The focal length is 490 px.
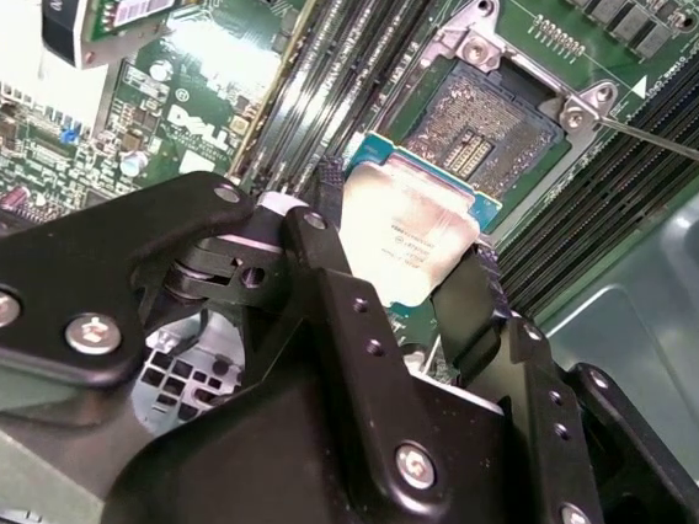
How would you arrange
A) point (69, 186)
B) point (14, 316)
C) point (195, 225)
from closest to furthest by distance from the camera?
point (14, 316), point (195, 225), point (69, 186)

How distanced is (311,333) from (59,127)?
7.38 inches

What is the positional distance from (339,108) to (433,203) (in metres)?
0.074

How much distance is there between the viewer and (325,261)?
98 millimetres

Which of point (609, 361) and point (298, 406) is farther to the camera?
point (609, 361)

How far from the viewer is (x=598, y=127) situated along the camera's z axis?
0.184 m

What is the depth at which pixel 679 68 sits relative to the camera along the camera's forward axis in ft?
0.565

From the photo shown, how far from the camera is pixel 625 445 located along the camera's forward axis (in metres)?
0.095

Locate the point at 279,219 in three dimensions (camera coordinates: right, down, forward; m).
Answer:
(-0.016, -0.010, 0.116)

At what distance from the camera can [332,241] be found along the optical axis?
0.107 meters

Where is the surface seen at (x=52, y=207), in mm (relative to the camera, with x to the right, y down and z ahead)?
(-144, -27, 238)

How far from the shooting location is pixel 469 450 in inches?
3.09

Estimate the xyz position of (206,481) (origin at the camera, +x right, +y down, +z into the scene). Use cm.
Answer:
(-1.6, 2.5, 5.5)

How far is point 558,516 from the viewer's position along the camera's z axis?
0.066m

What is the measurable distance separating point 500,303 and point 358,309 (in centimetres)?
5.8

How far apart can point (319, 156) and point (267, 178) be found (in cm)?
2.4

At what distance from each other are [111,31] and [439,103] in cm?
11.3

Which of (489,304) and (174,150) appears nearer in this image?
(489,304)

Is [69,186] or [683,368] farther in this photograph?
[69,186]

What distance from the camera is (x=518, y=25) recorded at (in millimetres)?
169

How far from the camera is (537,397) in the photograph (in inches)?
3.52

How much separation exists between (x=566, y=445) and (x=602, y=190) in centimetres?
14.9

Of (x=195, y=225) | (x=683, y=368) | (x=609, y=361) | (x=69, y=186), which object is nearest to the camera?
(x=195, y=225)
